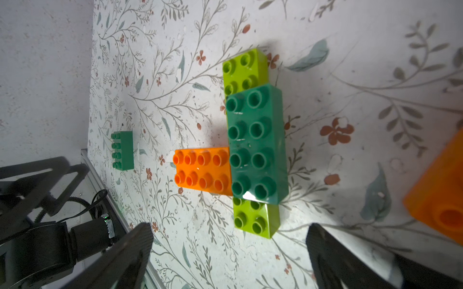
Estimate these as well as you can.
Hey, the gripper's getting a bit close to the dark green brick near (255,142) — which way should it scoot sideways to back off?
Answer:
left
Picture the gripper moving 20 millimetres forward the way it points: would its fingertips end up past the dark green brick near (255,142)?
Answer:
nope
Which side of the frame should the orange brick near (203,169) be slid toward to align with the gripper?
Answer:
right
